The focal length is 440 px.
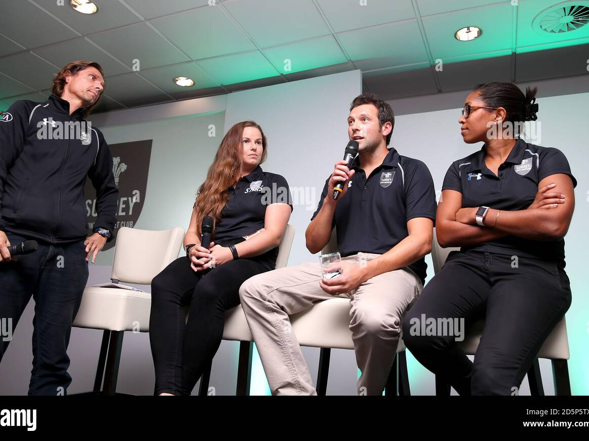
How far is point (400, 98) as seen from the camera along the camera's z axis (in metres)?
4.54

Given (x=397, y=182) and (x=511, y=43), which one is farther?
(x=511, y=43)

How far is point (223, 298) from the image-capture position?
1790 mm

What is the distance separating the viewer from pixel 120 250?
2.66 metres

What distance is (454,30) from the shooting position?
11.7ft

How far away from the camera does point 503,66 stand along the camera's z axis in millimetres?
3998

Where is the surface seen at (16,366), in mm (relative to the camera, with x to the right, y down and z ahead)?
(-2891, 1525, 4580)

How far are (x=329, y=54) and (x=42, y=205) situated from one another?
2.89 meters

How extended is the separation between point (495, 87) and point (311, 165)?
2.24m

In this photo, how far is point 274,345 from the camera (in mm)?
1677

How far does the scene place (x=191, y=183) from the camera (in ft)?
15.3

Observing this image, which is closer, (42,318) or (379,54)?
(42,318)

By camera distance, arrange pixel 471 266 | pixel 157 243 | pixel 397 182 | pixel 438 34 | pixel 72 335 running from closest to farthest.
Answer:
pixel 471 266 < pixel 397 182 < pixel 157 243 < pixel 438 34 < pixel 72 335

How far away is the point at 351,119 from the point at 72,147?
1.33m

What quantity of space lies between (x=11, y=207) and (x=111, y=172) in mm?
574

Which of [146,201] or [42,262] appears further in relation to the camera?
[146,201]

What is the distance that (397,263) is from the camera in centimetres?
170

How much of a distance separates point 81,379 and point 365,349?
3648mm

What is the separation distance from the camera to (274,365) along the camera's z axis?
163 cm

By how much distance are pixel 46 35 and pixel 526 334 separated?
4318 millimetres

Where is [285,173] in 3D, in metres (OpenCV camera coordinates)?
(-0.09, -0.45, 4.18)

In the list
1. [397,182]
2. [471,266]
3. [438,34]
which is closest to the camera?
[471,266]

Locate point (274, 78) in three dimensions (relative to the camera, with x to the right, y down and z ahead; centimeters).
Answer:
(-20, -142, 443)
